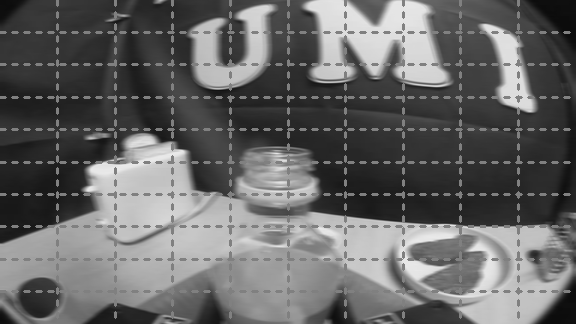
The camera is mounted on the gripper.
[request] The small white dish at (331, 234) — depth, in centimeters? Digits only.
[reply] 36.5
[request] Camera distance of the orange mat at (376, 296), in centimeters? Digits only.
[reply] 8.9
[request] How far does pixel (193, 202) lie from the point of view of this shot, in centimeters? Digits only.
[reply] 46.6
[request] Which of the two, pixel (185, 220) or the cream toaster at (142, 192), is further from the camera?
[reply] pixel (185, 220)
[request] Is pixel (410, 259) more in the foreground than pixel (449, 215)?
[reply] yep
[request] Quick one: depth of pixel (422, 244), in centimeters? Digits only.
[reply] 29.1
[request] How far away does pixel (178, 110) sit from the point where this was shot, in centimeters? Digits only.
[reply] 68.2
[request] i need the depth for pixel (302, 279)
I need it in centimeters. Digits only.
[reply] 8.1
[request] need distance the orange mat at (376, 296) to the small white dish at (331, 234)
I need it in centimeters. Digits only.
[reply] 28.5
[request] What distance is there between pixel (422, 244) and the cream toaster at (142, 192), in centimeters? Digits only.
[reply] 48.8
